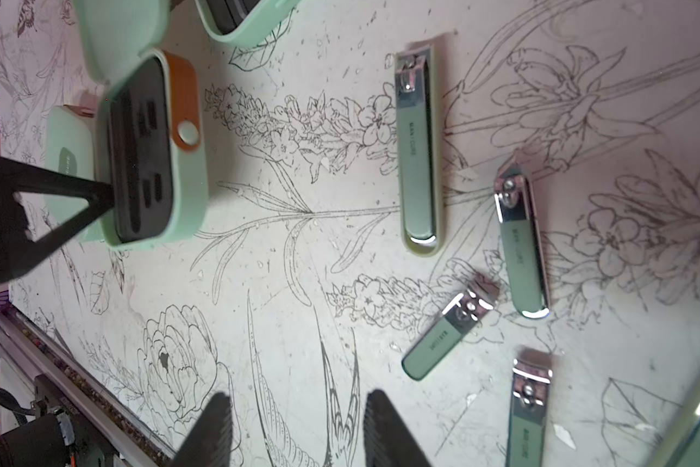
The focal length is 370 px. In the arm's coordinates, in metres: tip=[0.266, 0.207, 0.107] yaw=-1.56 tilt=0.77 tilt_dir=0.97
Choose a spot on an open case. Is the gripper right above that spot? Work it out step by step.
Open case: pixel (178, 202)
Where the gripper would land: (430, 310)
Gap right in the image ≈ -0.123 m
Gap up in the image ≈ 0.046 m
Image right, in the arm's axes = (cos(yaw), sin(yaw)) = (cos(-1.56), sin(-1.56)) = (0.011, -1.000)
Image up, in the arm's axes = (-sin(yaw), cos(yaw)) = (1.000, 0.011)
Move = gap right × image right + gap up × image up = -0.123 × (0.011, -1.000) + 0.046 × (1.000, 0.011) = (0.045, 0.124) m
New position = tip + move = (0.266, 0.207) + (0.045, 0.124) = (0.311, 0.331) m
Length of the move = √(0.045² + 0.124²) = 0.132 m
Lined up (within 0.02 m)? 0.132 ≥ 0.02, so no
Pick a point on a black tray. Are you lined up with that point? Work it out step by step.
Black tray: pixel (136, 157)
Where the gripper would land: (430, 310)
Gap right in the image ≈ -0.173 m
Gap up in the image ≈ 0.071 m
Image right, in the arm's axes = (cos(yaw), sin(yaw)) = (cos(-1.56), sin(-1.56)) = (0.011, -1.000)
Image up, in the arm's axes = (-sin(yaw), cos(yaw)) = (1.000, 0.011)
Move = gap right × image right + gap up × image up = -0.173 × (0.011, -1.000) + 0.071 × (1.000, 0.011) = (0.069, 0.174) m
New position = tip + move = (0.266, 0.207) + (0.069, 0.174) = (0.335, 0.381) m
Length of the move = √(0.069² + 0.174²) = 0.187 m
Lined up (within 0.02 m)? 0.187 ≥ 0.02, so no
